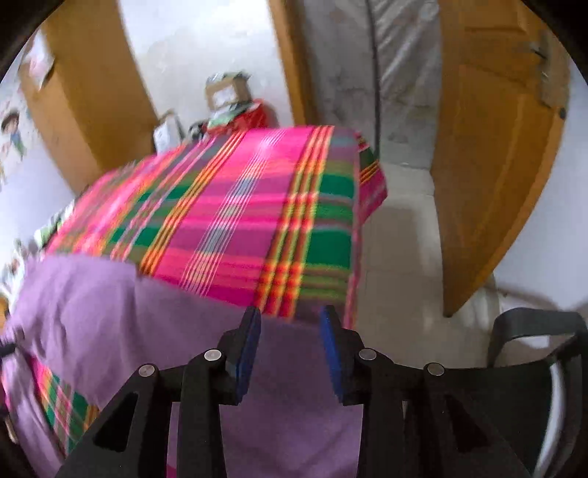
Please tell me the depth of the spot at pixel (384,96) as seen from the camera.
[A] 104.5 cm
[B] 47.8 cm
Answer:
A
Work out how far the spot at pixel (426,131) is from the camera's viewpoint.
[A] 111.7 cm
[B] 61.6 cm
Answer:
A
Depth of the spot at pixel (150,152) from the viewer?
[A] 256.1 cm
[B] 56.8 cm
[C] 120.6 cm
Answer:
C
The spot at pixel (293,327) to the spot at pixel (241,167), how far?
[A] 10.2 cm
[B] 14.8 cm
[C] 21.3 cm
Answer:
C
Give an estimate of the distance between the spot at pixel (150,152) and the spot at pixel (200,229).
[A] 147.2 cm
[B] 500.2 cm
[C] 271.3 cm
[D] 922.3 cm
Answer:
A
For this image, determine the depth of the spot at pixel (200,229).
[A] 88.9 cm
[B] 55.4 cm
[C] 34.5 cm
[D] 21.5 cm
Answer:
D
